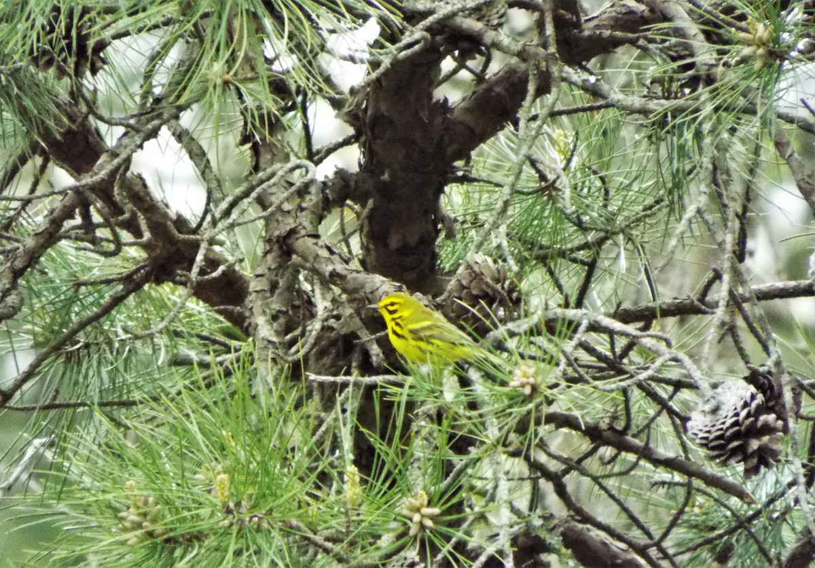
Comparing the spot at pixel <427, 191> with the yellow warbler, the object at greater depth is the spot at pixel <427, 191>.
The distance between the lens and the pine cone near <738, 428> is 0.86 m.
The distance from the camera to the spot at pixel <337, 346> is 1.26 m.
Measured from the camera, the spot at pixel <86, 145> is 1.24 m away.
